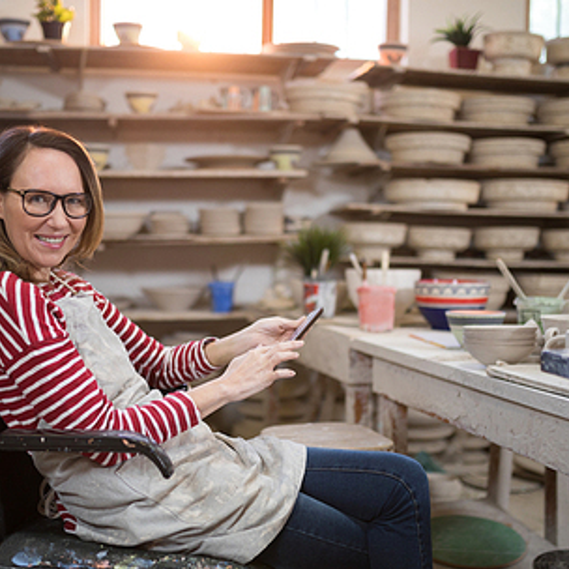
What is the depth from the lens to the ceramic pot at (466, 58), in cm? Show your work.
Opposite edges: (448, 54), (480, 54)
Actual span across the view ≈ 17.5 cm
Span in the image = 480 - 448 = 32 px
Focal length ≈ 710 px
Depth = focal length · actual span / span in the image = 710 · 17.5 / 32 = 388.3 cm
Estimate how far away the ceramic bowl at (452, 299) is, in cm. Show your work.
Opposite edges: (415, 300), (487, 300)
Actual span across the view ≈ 24.0 cm
Span in the image = 487 - 415 = 72 px
Depth = focal length · actual span / span in the image = 710 · 24.0 / 72 = 236.7 cm
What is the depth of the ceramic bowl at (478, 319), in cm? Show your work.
Opposite edges: (445, 315), (505, 315)
Actual span across the view ≈ 16.3 cm
Span in the image = 505 - 445 = 60 px
Depth = focal length · actual span / span in the image = 710 · 16.3 / 60 = 192.9 cm
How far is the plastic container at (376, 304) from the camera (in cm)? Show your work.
Opposite edges: (376, 285), (376, 332)
Actual span across the view ≈ 16.2 cm
Span in the image = 332 - 285 = 47 px
Depth = focal length · actual span / span in the image = 710 · 16.2 / 47 = 244.7 cm
